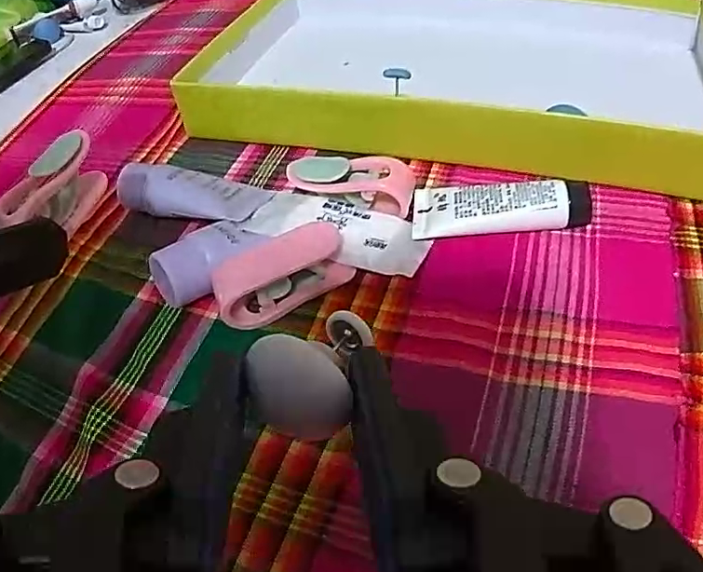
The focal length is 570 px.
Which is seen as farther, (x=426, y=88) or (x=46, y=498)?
(x=426, y=88)

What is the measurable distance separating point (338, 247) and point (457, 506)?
0.422 ft

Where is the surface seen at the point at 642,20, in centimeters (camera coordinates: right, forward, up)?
(18.5, 29.4, 15.6)

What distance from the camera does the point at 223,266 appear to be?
0.198 meters

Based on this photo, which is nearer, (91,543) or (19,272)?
(91,543)

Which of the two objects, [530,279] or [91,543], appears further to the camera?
[530,279]

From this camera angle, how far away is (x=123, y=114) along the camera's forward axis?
0.328 meters

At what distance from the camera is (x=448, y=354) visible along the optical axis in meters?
0.186

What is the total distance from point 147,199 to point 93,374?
3.30 inches

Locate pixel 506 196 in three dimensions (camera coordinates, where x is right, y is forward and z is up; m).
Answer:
(0.059, 0.210, 0.033)

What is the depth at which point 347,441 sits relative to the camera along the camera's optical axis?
0.171 meters

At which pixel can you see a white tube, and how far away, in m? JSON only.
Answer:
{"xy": [499, 208], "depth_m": 0.209}

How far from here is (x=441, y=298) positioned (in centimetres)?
20.2

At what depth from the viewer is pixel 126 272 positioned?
23.3 centimetres

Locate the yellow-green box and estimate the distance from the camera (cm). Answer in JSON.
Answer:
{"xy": [452, 130], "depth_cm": 23.4}

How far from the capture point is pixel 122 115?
32.8 cm

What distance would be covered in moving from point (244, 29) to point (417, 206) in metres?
0.181

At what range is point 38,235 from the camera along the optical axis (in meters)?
0.150

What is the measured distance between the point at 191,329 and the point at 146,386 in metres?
0.028

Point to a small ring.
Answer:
[299, 389]
